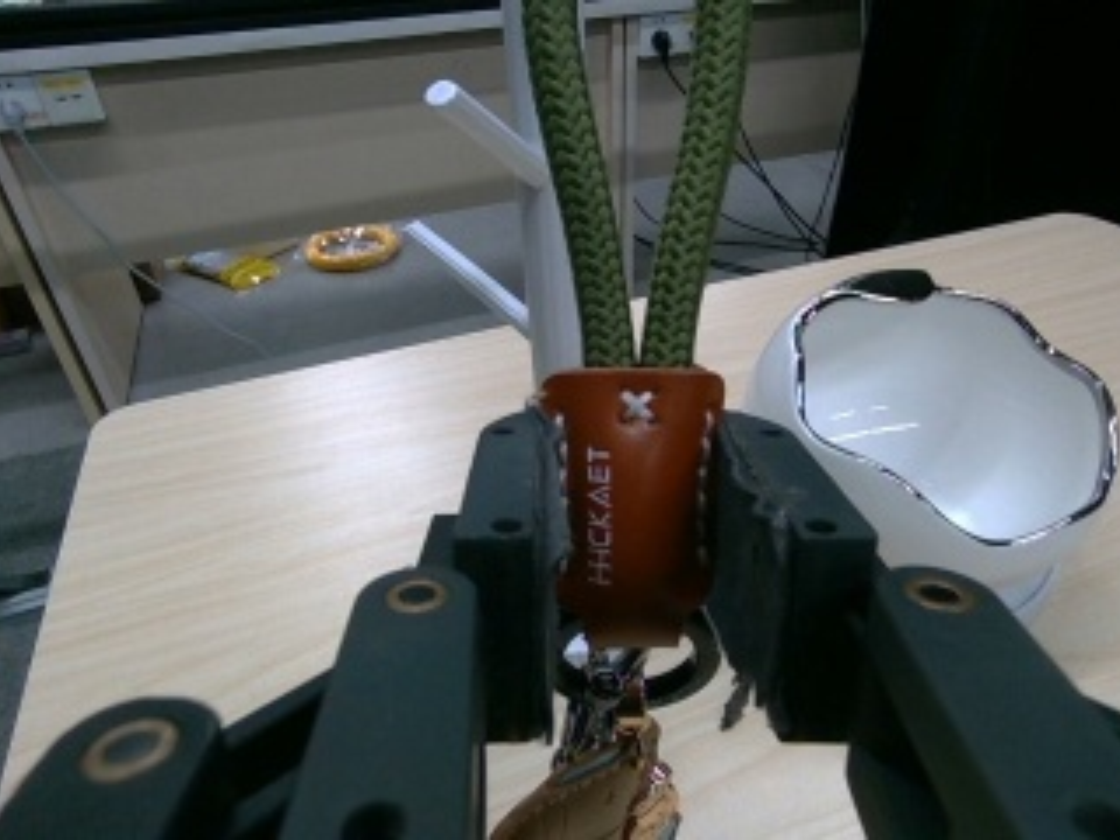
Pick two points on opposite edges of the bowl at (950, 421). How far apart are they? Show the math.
Real span ≈ 12.6 cm
Opposite edges: (781, 327), (1091, 524)
Span in the image = √((1091 - 781)² + (524 - 327)²) = 367 px
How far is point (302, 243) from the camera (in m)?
2.142
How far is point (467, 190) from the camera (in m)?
1.546
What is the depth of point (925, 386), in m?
0.343
